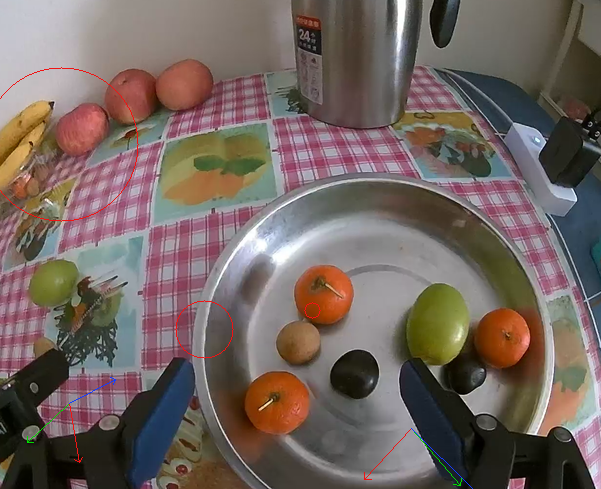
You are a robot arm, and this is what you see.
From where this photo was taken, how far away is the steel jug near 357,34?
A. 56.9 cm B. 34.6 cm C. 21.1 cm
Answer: C
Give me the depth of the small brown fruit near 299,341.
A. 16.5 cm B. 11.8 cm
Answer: A
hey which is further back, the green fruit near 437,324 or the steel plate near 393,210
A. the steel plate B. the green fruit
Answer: A
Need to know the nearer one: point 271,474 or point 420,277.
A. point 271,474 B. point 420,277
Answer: A
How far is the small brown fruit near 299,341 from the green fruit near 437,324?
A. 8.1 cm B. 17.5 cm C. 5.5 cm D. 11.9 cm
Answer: A
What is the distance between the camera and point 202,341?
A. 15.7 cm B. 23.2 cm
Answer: A
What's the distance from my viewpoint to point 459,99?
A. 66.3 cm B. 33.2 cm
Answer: B
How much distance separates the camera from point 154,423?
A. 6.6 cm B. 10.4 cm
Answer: A
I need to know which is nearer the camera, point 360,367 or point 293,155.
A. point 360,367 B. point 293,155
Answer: A
